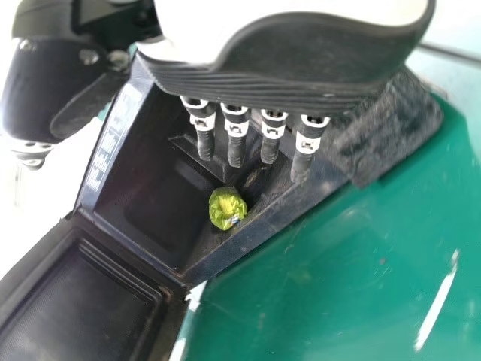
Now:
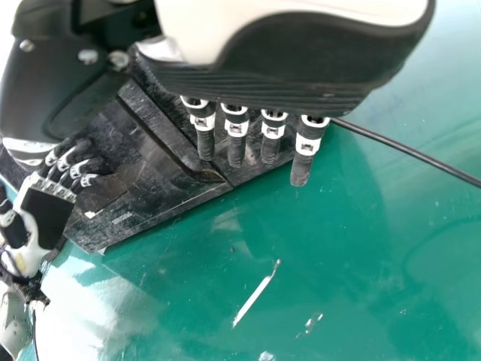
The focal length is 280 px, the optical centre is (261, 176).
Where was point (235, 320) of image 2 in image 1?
[419, 340]
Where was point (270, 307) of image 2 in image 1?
[466, 310]
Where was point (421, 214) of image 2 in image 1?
out of view
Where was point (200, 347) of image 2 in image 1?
out of view
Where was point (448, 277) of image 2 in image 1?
out of view
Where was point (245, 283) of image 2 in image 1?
[418, 292]
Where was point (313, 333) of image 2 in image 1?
out of view
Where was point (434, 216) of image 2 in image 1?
out of view
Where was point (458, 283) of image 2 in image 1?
out of view
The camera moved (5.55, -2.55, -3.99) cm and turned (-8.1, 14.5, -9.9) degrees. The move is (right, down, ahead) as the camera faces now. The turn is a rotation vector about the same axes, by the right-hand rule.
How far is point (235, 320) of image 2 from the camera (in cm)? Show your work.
Same point in image 1: (419, 340)
Lens distortion: too large to triangulate
Estimated depth ≈ 19.3 cm
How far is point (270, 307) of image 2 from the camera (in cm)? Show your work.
Same point in image 1: (466, 310)
Lens distortion: too large to triangulate
Estimated depth ≈ 18.5 cm
